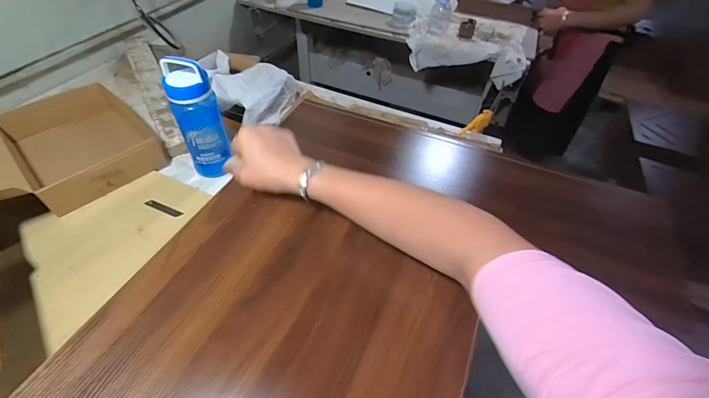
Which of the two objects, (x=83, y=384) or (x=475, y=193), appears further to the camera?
(x=475, y=193)

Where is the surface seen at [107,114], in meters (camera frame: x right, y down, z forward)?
(-0.702, -0.241, 0.946)

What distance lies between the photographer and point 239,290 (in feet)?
1.20

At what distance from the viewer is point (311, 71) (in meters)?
2.15

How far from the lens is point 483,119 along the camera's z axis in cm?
101.6

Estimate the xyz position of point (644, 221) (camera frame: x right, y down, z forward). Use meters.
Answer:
(0.662, 0.051, 0.795)

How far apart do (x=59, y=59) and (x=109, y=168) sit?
0.60m

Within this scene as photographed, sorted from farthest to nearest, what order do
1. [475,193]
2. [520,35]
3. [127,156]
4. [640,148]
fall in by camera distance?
[640,148] → [520,35] → [475,193] → [127,156]

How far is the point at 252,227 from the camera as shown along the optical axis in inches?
16.59

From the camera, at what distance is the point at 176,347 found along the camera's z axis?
1.064 feet

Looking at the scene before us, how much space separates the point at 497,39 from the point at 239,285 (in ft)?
4.59

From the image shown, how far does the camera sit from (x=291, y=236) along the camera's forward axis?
40.9 cm

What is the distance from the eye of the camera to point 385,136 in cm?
102.7

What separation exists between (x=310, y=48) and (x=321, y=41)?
0.09 m

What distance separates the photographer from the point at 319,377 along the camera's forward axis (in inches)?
12.49

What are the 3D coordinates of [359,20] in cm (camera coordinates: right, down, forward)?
(2.2, -82.5, 155.0)

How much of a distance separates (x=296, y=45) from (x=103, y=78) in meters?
1.18

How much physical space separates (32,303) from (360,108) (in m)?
0.92

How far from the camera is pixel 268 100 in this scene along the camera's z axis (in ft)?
3.15

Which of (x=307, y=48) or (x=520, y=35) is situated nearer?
(x=520, y=35)

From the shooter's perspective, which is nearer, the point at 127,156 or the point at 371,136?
the point at 127,156

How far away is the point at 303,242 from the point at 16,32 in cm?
122.6

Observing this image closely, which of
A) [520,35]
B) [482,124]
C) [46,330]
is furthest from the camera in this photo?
[520,35]
